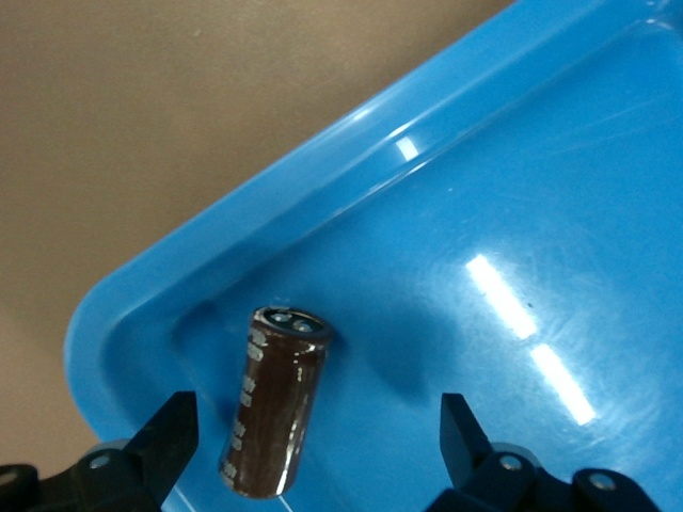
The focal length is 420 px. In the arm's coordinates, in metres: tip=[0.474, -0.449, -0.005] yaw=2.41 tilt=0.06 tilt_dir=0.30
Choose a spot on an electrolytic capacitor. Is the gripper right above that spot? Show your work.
Electrolytic capacitor: at (274, 416)
Going straight down, the gripper lands at: (319, 416)
Error right in the image ≈ -0.011 m
Error up in the image ≈ 0.015 m
Image right, in the arm's axes = (cos(yaw), sin(yaw)) = (cos(2.41), sin(2.41)) = (-0.744, 0.668)
Image up, in the arm's axes = (-sin(yaw), cos(yaw)) = (-0.668, -0.744)
Move = error right × image right + error up × image up = -0.011 × (-0.744, 0.668) + 0.015 × (-0.668, -0.744) = (-0.002, -0.019) m
New position = tip + move = (0.474, -0.449) + (-0.002, -0.019) = (0.472, -0.468) m
Length of the move = √((-0.002)² + (-0.019)²) = 0.019 m
Lined up (within 0.02 m)? 0.019 < 0.02, so yes
